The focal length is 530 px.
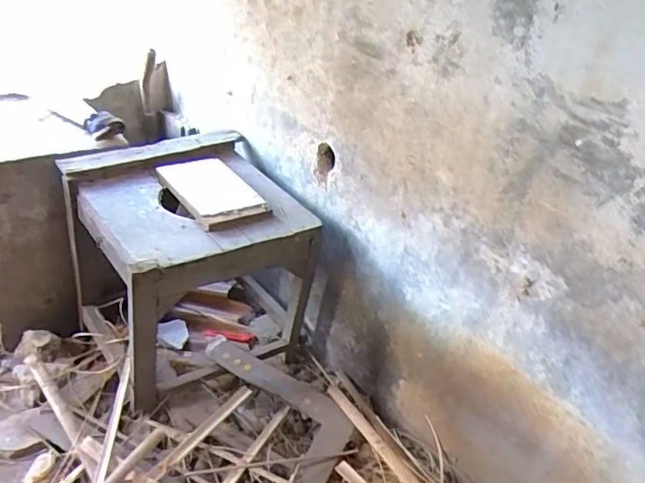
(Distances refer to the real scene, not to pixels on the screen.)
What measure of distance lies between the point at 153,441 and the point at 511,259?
0.770 meters

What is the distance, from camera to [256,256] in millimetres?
1061

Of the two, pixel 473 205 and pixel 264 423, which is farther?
pixel 264 423

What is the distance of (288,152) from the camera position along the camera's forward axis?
4.231 feet

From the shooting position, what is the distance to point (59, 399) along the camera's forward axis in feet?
3.535

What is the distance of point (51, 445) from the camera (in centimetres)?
105.7

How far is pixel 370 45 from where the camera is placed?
1.028 meters

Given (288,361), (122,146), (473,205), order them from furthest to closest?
(288,361), (122,146), (473,205)

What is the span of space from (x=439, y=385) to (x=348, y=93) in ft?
2.111

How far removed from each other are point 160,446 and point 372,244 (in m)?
0.606

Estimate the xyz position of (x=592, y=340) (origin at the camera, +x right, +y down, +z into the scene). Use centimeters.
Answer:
(42.0, 15.5, 82.6)

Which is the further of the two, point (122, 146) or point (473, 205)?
point (122, 146)

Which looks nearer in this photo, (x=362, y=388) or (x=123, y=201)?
(x=123, y=201)

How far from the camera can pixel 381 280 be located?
3.859 feet

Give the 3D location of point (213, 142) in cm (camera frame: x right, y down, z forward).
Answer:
(-29.0, -26.2, 140.8)

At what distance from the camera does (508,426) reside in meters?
0.988

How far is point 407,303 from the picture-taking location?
3.652ft

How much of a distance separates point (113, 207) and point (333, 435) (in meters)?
0.683

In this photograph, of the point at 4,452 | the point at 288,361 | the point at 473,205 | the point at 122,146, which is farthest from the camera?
the point at 288,361

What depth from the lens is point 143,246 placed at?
40.62 inches

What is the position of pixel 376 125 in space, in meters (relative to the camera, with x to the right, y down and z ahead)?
(0.109, -0.234, 1.070)

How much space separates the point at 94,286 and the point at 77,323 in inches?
4.46

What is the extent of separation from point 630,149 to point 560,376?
15.20 inches
